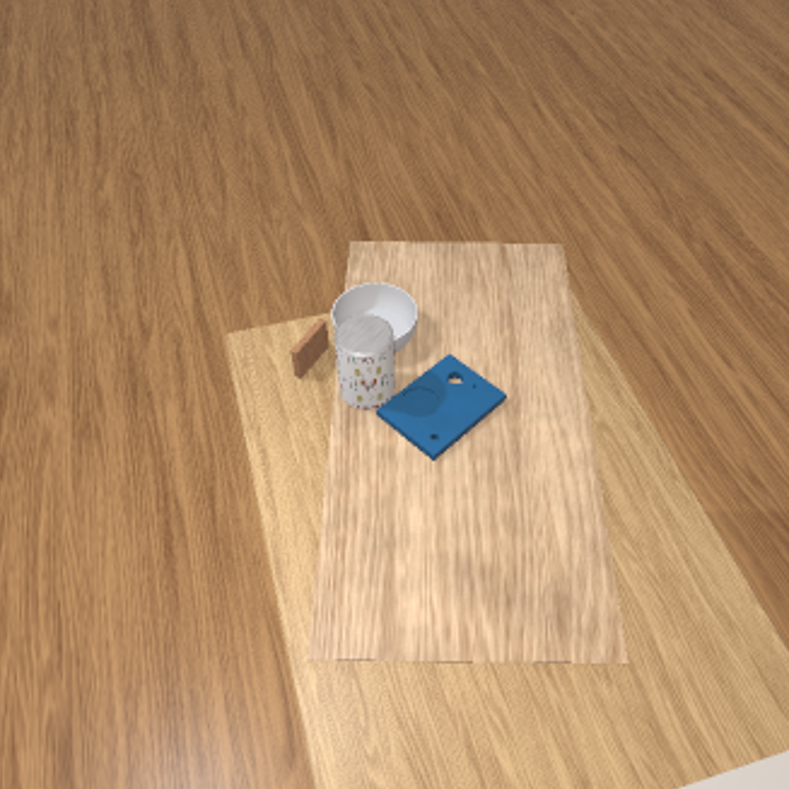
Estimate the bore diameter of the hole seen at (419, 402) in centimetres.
5.2 centimeters
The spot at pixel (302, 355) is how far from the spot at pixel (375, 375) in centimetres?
12.3 centimeters
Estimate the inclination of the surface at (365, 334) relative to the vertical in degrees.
90 deg
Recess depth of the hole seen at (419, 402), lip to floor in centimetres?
0.4 centimeters
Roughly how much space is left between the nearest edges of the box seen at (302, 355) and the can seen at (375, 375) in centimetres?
5.2 centimeters
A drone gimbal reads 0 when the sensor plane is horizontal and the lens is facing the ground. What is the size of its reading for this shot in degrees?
39 deg
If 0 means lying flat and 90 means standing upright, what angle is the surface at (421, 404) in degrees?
2 deg
